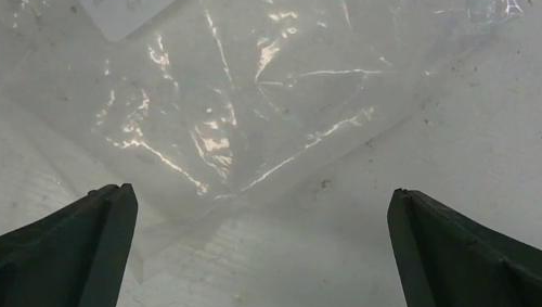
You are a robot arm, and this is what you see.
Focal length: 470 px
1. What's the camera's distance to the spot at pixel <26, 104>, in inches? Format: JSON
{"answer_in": 10.3}
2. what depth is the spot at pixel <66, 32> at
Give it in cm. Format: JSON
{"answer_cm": 26.0}
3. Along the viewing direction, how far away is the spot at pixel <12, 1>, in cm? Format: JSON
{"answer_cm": 25.9}
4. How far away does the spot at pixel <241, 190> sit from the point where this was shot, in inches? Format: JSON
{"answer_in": 10.5}
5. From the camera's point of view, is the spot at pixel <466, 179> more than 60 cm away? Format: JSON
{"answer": false}
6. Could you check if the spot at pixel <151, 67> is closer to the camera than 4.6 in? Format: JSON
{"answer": false}
